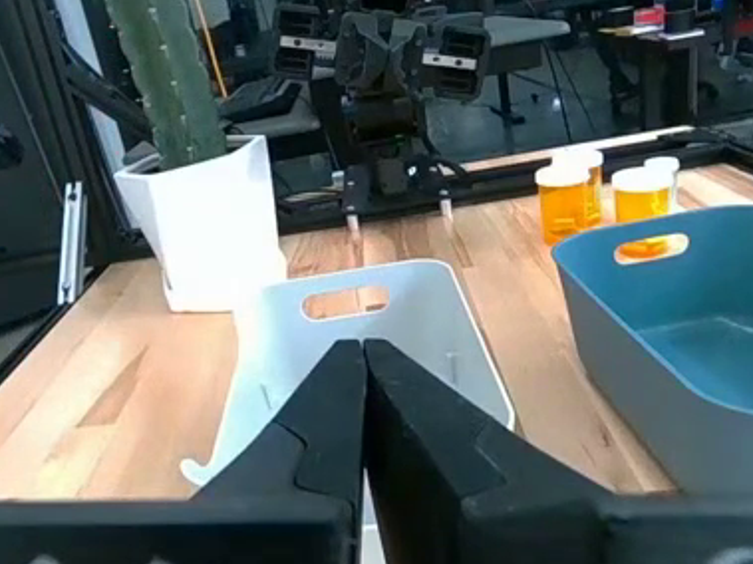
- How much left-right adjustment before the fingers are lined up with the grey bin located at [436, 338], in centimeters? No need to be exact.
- 7 cm to the right, approximately.
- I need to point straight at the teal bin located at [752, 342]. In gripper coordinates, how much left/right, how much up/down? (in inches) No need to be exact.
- To center the teal bin located at [752, 342] on the tool axis, the gripper moves 10 in to the right and 5 in down.
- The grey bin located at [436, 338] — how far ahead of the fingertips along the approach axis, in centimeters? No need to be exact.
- That'd be 26 cm.
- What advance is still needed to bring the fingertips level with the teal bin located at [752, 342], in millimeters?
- The teal bin located at [752, 342] is 255 mm ahead.
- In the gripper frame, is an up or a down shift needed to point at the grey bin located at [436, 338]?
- For pointing at the grey bin located at [436, 338], the required vertical shift in the gripper's frame is down.
